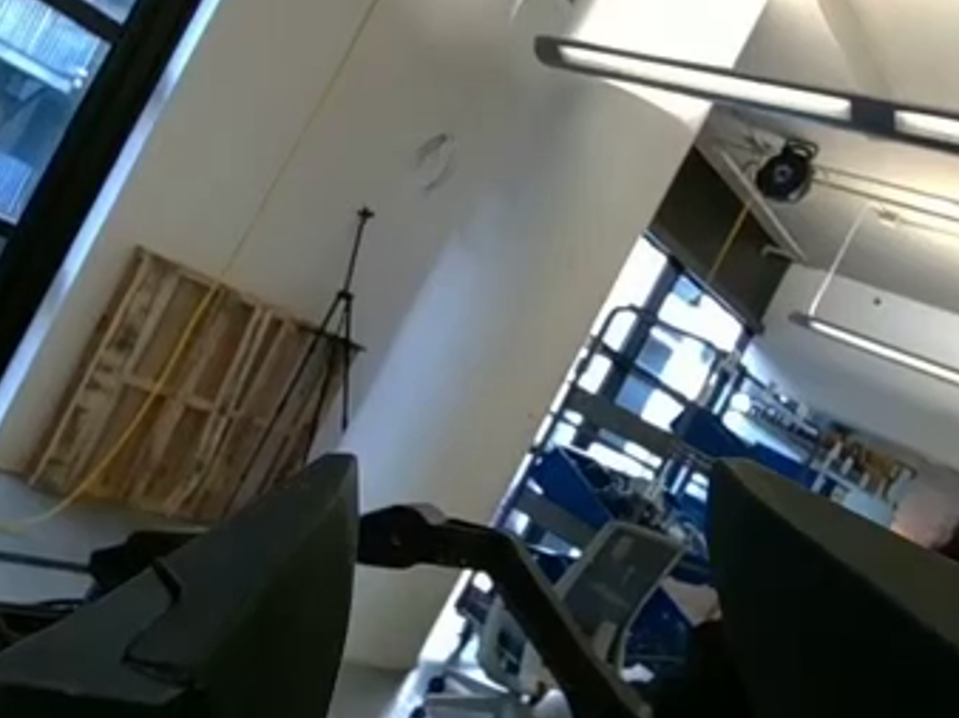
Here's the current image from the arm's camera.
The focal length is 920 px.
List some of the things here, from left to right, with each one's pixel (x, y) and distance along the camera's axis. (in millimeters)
- wooden pallet: [188, 398]; 3590 mm
- black tripod: [333, 339]; 3750 mm
- black ceiling spotlight: [787, 177]; 4560 mm

